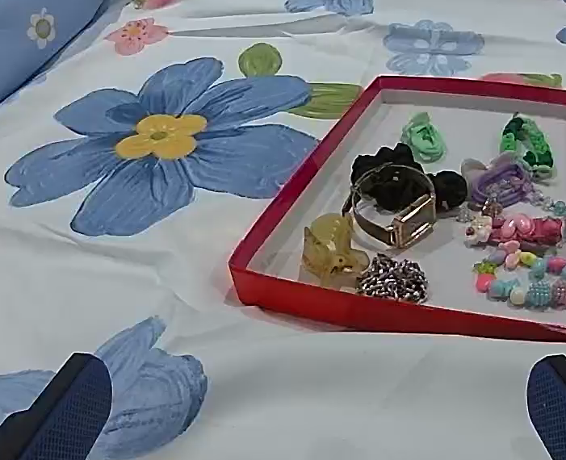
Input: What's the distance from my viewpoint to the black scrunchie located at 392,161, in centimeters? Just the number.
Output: 35.2
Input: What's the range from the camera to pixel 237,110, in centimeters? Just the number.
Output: 45.0
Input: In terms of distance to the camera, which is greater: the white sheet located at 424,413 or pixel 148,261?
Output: pixel 148,261
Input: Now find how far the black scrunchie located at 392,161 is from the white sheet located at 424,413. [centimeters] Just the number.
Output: 21.8
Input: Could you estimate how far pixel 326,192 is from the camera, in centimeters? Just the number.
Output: 35.0
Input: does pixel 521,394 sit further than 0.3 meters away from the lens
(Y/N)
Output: N
